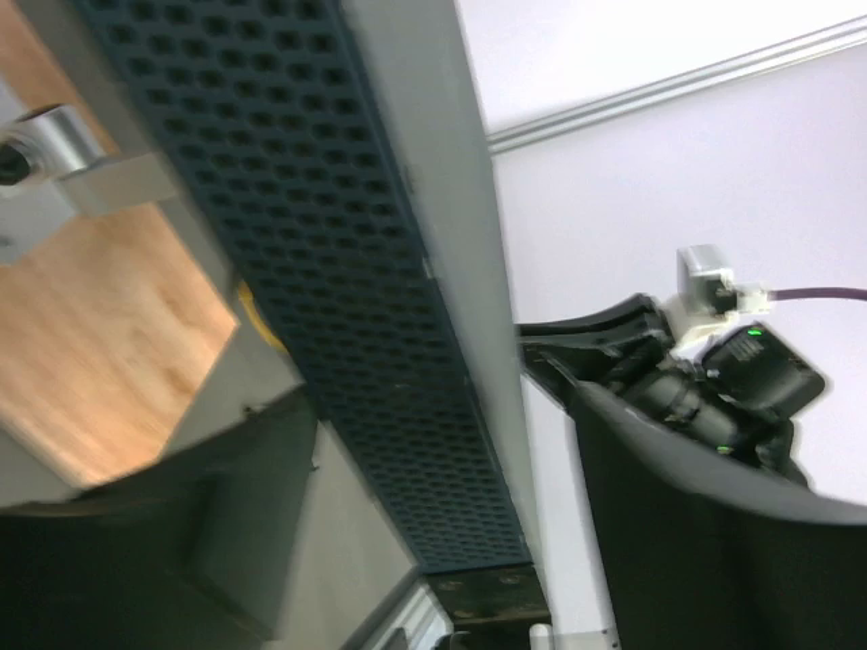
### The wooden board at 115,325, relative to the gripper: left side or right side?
left

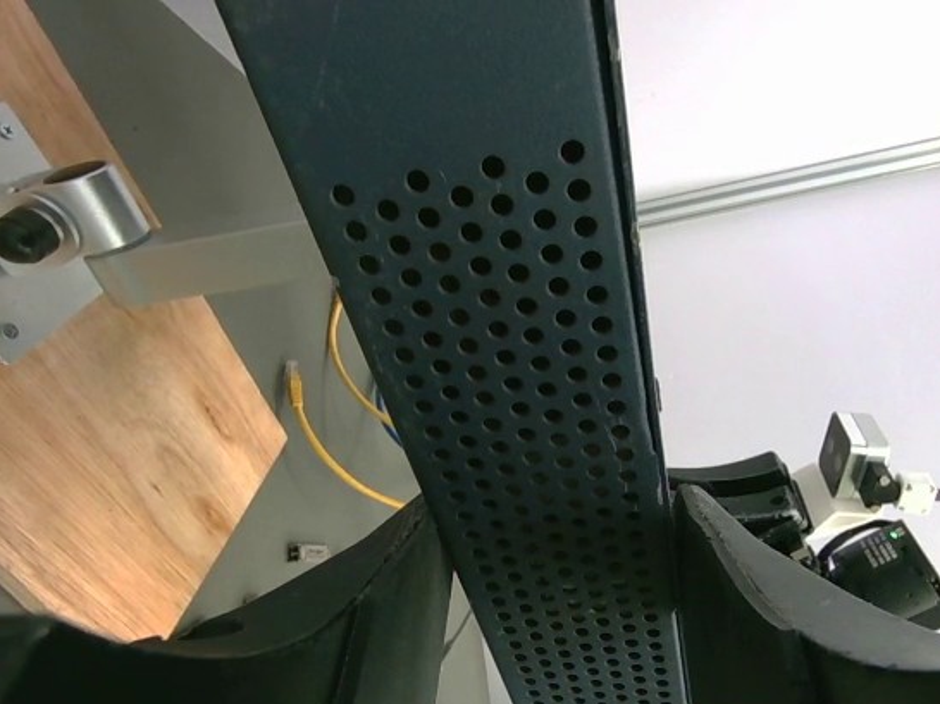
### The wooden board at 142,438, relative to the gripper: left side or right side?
left

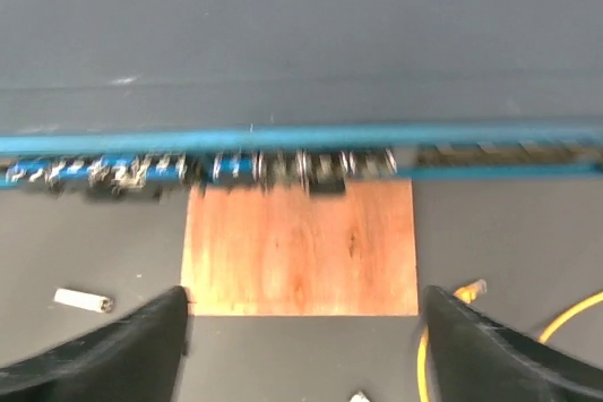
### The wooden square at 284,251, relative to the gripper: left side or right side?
left

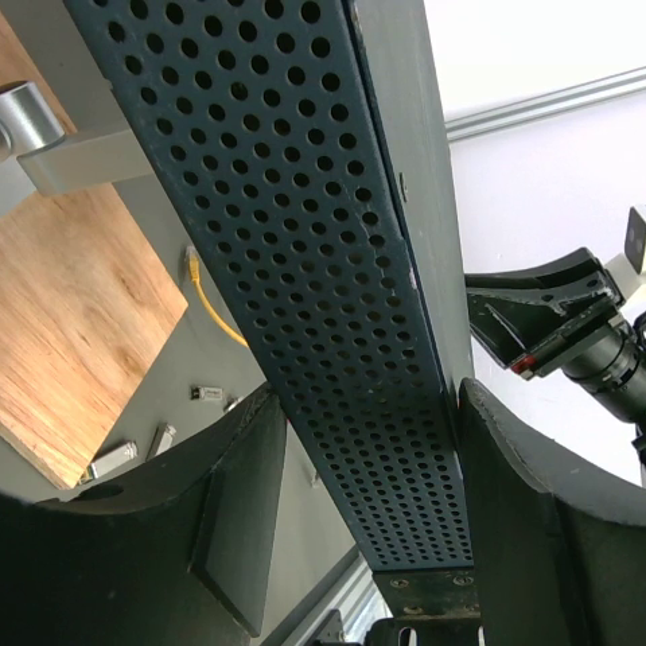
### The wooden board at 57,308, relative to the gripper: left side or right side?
left

